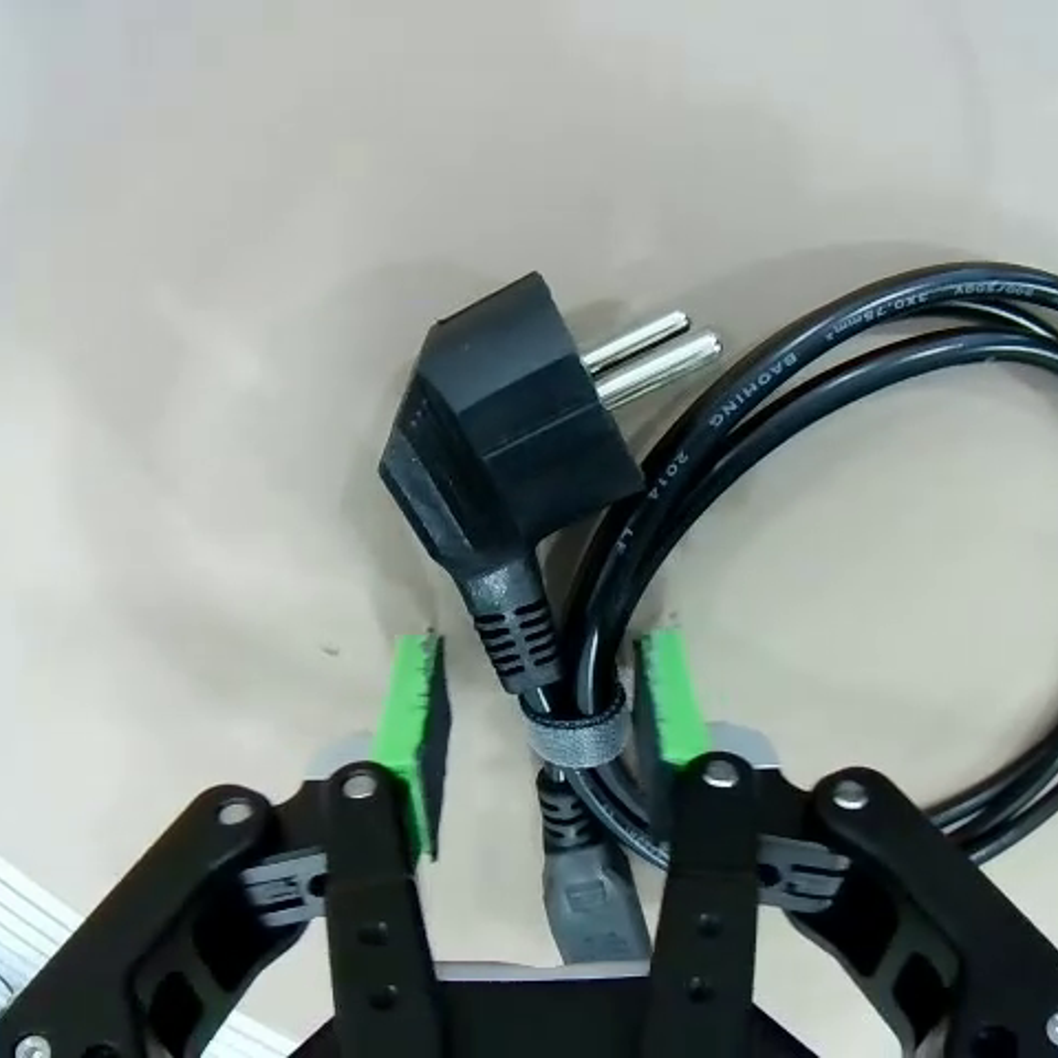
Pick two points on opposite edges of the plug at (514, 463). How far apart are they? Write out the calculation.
Real span ≈ 3.4 cm
Endpoints: (399, 407), (603, 506)
Span in the image = √((603 − 399)² + (506 − 407)²) = 227 px
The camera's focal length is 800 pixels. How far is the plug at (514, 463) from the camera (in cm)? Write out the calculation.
Depth = focal length × real span / span in the image = 800 × 3.4 / 227 = 12.0 cm
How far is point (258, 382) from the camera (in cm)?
13.6
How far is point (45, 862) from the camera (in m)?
0.192
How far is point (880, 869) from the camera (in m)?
0.092
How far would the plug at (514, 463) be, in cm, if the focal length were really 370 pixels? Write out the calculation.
Depth = focal length × real span / span in the image = 370 × 3.4 / 227 = 5.5 cm
